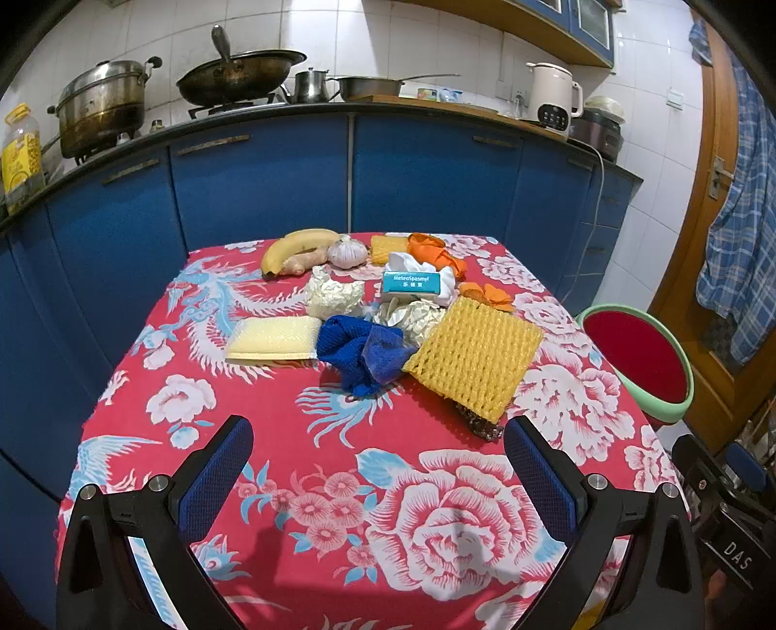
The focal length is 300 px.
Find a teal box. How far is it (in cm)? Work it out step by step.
Location: (400, 283)
Edge pixels: (382, 283), (440, 284)
Size in the image = √((440 - 382)² + (284 - 283)²) = 58 px
True size ≈ 4.9 cm
Distance = focal length × true size / size in the image = 300 × 4.9 / 58 = 25.3 cm
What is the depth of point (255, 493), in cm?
16.8
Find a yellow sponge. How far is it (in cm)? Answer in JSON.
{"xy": [475, 357], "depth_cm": 20.5}
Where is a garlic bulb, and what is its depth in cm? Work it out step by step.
Location: (348, 252)
Edge pixels: (331, 245), (363, 262)
Size in the image = √((363 - 331)² + (262 - 245)²) = 36 px
True size ≈ 4.9 cm
Distance = focal length × true size / size in the image = 300 × 4.9 / 36 = 40.8 cm
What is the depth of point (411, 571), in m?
0.135
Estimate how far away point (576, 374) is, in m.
0.266
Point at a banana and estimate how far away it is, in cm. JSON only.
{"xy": [300, 241], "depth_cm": 41.9}
